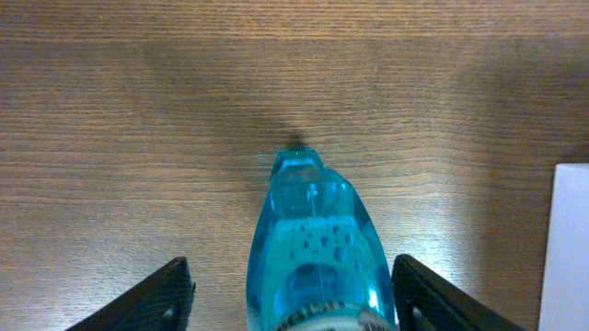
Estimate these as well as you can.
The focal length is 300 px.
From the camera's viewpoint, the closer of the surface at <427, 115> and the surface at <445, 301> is the surface at <445, 301>.
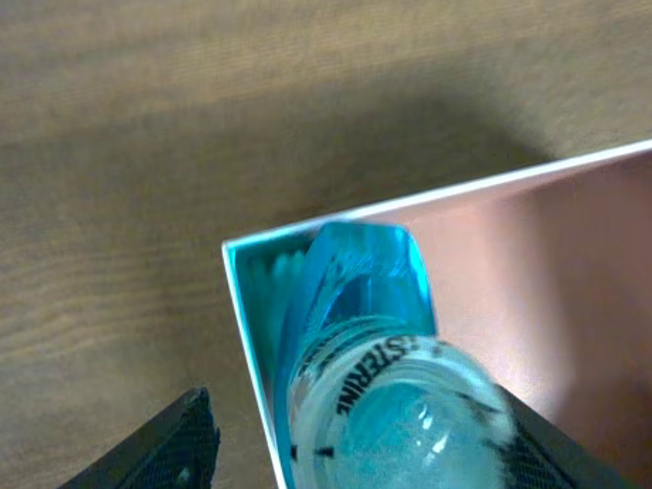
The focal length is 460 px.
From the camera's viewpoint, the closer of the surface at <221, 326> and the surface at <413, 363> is the surface at <413, 363>.
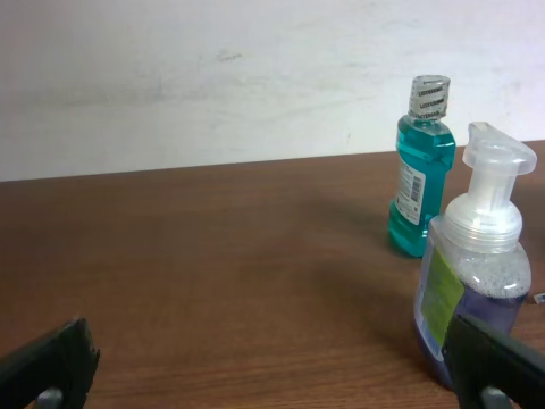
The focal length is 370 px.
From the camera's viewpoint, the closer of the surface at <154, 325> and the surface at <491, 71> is the surface at <154, 325>.
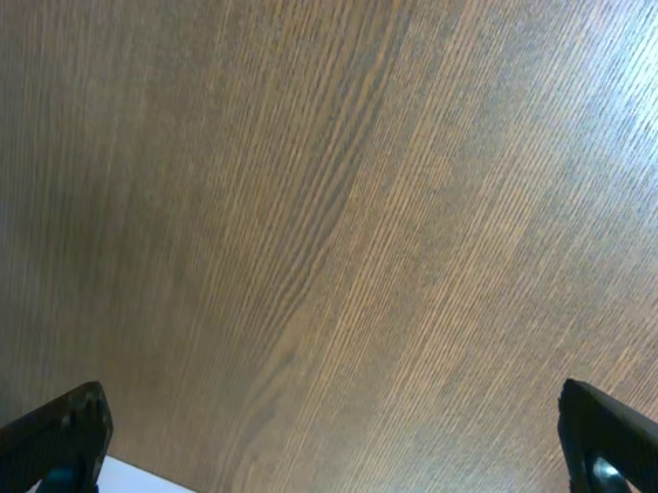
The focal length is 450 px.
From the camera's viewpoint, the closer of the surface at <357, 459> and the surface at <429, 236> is the surface at <429, 236>.
